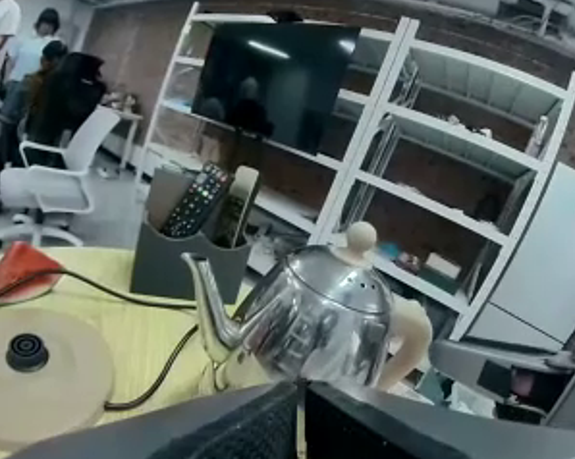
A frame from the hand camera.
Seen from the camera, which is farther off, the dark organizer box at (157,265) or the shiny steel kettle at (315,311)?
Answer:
The dark organizer box.
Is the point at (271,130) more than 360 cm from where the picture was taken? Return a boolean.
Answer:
False
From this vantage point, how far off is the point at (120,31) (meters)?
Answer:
4.013 m.
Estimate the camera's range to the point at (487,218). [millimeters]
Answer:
1563 mm.
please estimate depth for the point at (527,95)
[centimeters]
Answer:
127.8 cm.
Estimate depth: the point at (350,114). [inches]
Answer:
86.7 in.
